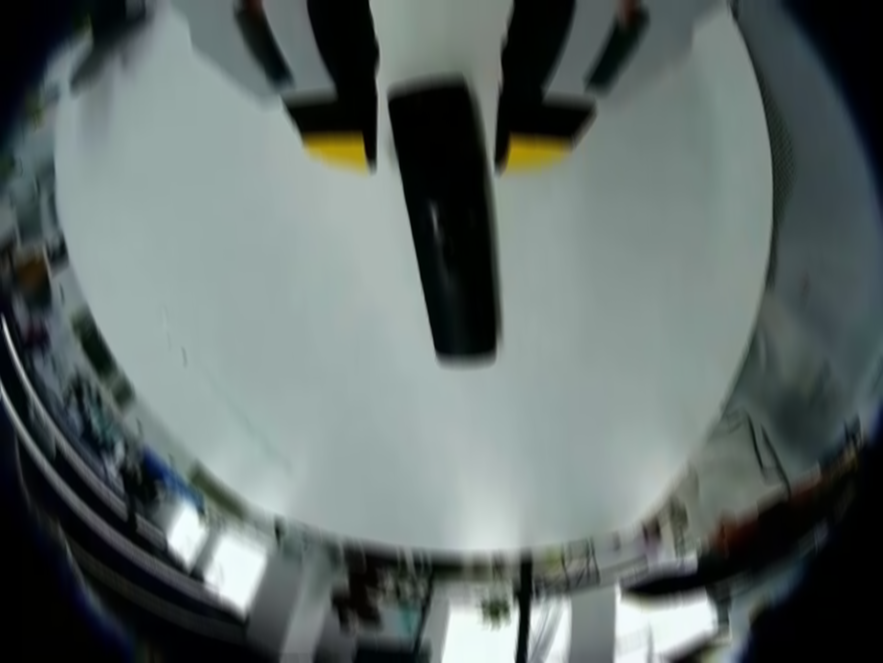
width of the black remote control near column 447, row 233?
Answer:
Looks like 0.040 m.
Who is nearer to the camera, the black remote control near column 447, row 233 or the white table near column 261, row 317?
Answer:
The closer one is the black remote control.
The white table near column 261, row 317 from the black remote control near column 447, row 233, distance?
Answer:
Approximately 0.165 m.
